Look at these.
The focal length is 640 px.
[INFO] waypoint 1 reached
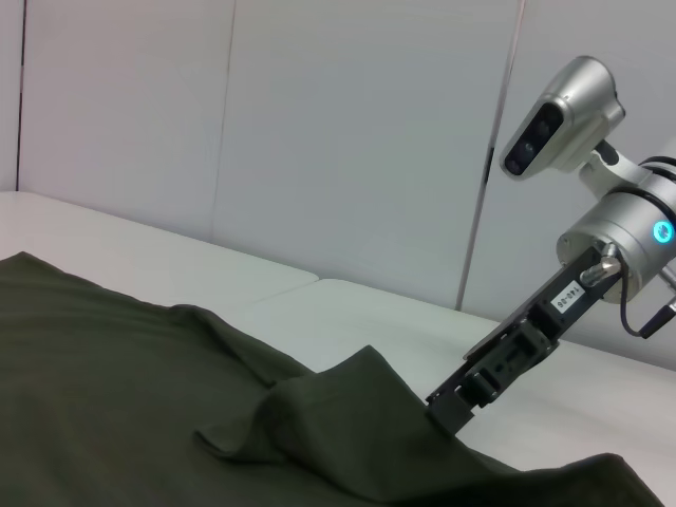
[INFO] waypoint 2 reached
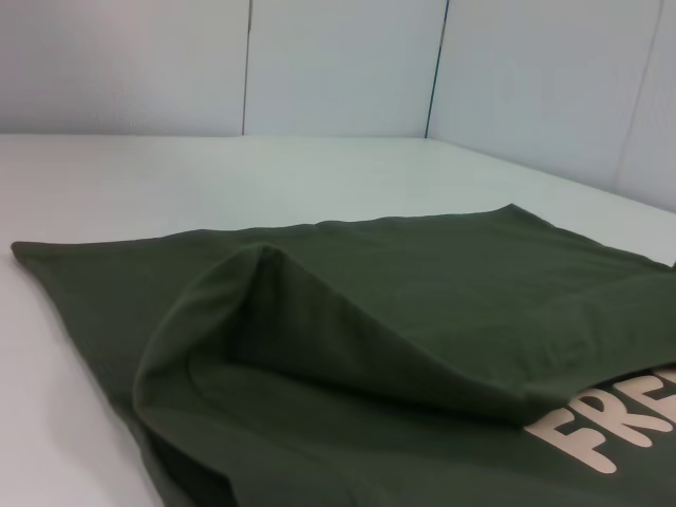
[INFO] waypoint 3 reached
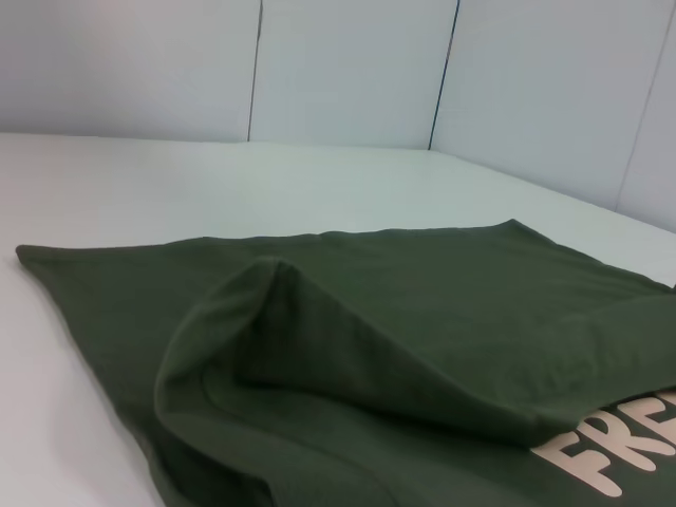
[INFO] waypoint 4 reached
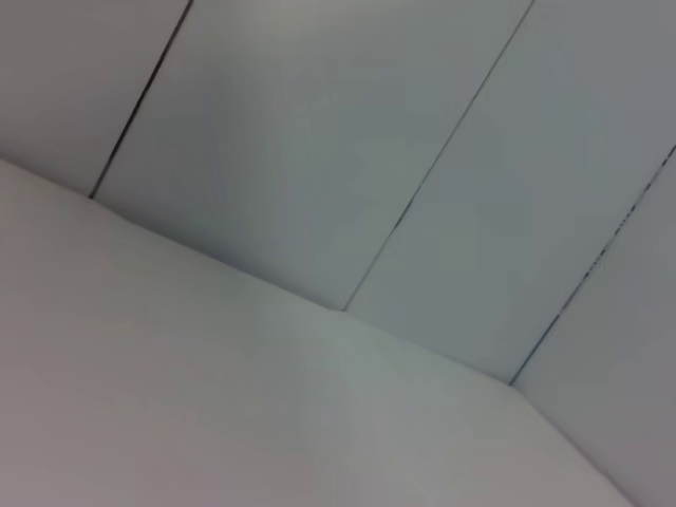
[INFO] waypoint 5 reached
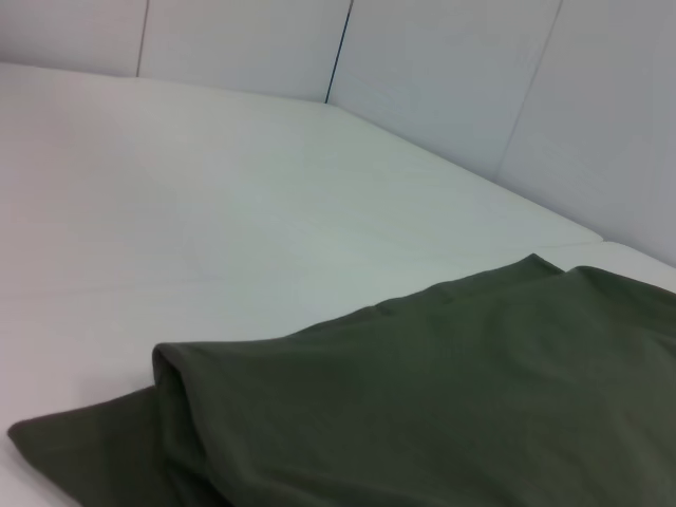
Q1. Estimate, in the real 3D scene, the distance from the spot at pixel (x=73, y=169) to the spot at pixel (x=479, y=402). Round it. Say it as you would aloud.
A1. Thirty-eight centimetres

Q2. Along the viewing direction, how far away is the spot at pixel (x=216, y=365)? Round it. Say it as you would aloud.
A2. Thirty-three centimetres

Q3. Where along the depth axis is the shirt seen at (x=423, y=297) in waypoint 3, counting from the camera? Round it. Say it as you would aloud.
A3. Forty-nine centimetres

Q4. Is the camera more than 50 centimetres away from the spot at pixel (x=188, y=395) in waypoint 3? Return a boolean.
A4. False

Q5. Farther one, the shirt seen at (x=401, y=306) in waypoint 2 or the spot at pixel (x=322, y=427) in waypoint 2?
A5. The shirt seen at (x=401, y=306) in waypoint 2

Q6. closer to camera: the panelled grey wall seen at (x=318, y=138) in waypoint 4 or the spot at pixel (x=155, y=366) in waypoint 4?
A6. The spot at pixel (x=155, y=366) in waypoint 4

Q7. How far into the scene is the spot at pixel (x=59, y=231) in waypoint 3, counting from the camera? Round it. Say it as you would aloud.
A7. Fifty-one centimetres

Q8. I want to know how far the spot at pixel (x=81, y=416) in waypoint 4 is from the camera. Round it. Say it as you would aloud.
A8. Forty-one centimetres

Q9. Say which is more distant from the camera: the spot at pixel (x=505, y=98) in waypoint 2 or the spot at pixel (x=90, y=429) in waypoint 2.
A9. The spot at pixel (x=505, y=98) in waypoint 2

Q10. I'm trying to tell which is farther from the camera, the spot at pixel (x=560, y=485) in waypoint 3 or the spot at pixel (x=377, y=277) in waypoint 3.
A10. The spot at pixel (x=377, y=277) in waypoint 3

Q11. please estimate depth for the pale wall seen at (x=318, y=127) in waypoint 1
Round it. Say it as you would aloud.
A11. Eighty-six centimetres

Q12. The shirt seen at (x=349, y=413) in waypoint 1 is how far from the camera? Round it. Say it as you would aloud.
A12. Forty-two centimetres

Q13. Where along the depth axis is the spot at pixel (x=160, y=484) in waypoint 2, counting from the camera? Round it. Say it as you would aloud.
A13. Twenty-five centimetres

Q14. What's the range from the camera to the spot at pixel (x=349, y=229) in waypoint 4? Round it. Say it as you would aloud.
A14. Ninety-two centimetres

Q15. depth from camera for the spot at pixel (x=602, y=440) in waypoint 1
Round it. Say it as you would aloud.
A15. Fifty centimetres

